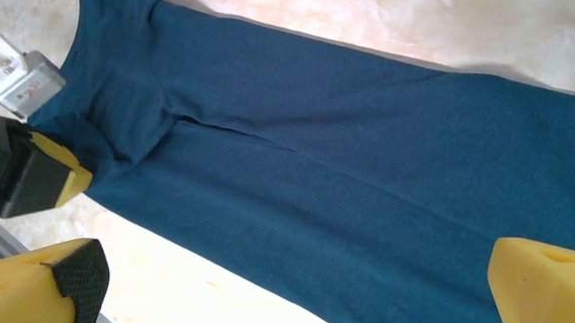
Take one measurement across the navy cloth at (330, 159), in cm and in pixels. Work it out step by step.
Actual size ≈ 19.6 cm
Edges: (286, 298), (365, 53)
Size in pixels = √((365 − 286)² + (298 − 53)²) = 257 px
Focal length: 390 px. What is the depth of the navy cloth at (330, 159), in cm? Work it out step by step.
Distance from the camera = focal length × actual size / size in pixels = 390 × 19.6 / 257 = 29.7 cm
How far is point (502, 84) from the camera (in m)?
0.26
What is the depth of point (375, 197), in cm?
27.7
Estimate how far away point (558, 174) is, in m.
0.23
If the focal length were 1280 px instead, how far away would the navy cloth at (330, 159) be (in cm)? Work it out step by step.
Distance from the camera = focal length × actual size / size in pixels = 1280 × 19.6 / 257 = 97.6 cm
